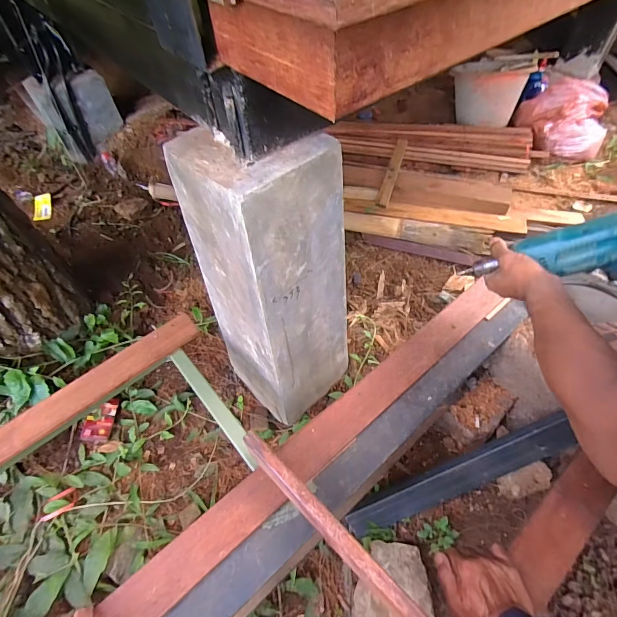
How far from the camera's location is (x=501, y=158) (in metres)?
1.29

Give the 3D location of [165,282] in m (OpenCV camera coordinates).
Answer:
(-0.461, -0.081, 1.192)

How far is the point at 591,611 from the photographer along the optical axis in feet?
2.21

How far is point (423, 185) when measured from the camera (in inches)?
46.60

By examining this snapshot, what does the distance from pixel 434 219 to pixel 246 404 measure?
760 mm

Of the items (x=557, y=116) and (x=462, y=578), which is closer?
(x=462, y=578)

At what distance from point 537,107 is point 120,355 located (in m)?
1.60

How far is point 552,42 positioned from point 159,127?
169.4 cm

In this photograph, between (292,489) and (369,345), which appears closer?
(292,489)

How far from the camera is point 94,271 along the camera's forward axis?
46.77 inches

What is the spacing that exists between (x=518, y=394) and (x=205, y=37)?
32.28 inches

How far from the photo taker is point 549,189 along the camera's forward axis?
123.0cm

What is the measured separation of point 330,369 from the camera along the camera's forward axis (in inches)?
34.65

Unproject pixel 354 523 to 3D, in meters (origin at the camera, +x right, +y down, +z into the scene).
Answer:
(0.092, 0.436, 0.745)

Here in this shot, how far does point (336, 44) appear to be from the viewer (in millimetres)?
235

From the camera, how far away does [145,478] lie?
0.83m

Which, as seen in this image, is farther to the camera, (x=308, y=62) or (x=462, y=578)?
(x=462, y=578)

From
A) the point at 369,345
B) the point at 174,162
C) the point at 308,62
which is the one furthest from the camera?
the point at 369,345

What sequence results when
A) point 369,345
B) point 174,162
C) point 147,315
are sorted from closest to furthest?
point 174,162, point 369,345, point 147,315

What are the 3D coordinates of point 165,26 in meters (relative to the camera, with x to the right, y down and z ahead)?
(-0.137, -0.270, 0.359)

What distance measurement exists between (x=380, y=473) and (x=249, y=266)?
0.49 metres

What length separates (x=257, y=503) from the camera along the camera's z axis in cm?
54.3

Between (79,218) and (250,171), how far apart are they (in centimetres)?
122.4
